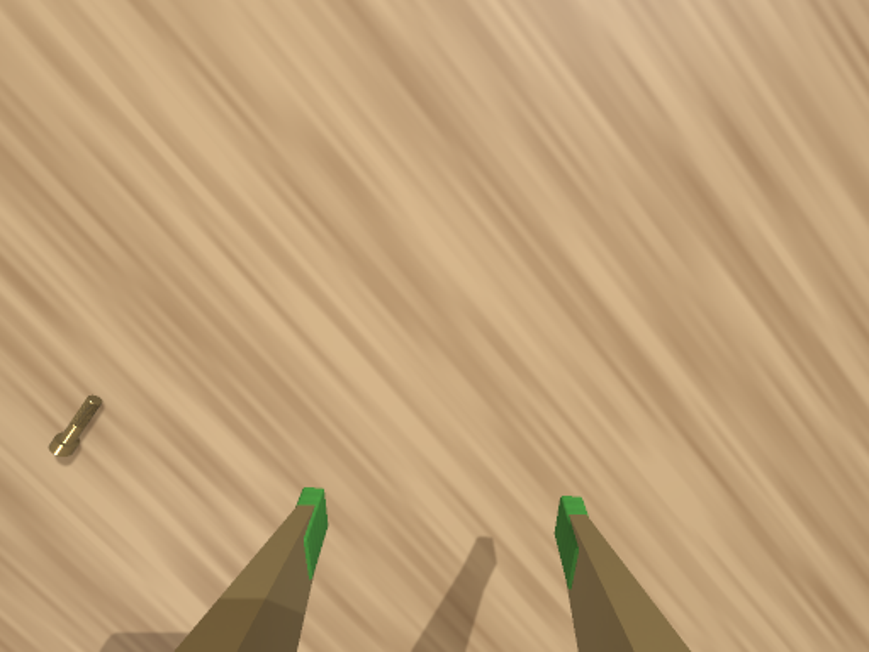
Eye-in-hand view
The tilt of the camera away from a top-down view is 9 degrees.
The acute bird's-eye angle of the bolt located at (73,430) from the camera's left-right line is 53 degrees.
